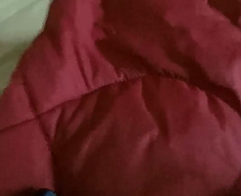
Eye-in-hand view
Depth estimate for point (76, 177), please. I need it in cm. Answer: Approx. 10.2 centimeters
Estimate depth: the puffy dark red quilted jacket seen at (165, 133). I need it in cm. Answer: Approx. 10.9 centimeters
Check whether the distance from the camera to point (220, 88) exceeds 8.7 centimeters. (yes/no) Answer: Yes
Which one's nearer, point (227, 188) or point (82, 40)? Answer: Point (227, 188)
